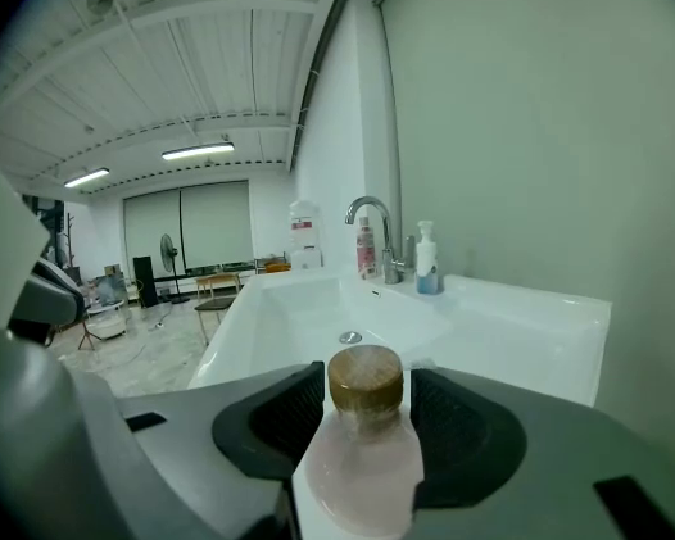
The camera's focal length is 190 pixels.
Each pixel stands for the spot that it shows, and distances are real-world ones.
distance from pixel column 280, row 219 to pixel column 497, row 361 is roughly 473 cm
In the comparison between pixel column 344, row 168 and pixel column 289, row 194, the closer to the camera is pixel column 344, row 168.
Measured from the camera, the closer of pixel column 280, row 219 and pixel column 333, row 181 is pixel column 333, row 181.
